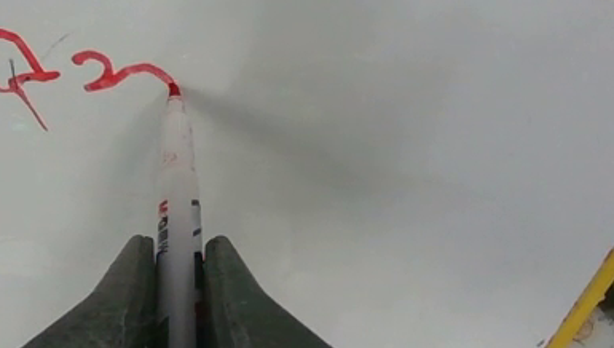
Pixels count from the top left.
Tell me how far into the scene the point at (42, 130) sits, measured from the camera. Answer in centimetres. 19.0
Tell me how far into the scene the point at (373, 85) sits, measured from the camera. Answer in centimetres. 18.9
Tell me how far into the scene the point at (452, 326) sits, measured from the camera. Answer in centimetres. 24.4
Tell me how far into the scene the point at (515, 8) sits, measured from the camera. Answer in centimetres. 17.9
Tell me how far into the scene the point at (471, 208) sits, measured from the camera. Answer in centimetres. 21.4
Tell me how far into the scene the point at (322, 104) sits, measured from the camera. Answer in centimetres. 19.1
